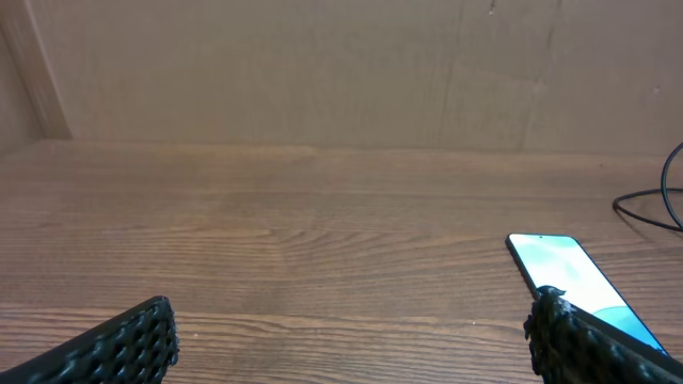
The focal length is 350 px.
Q: Can you confirm the phone lies to the right of the end effector?
(A) No
(B) Yes
A: (B) Yes
Q: what's the forward distance to the phone from the fingertips along the gripper's axis
(A) 43.1cm
(B) 20.8cm
(C) 88.9cm
(D) 183.7cm
A: (B) 20.8cm
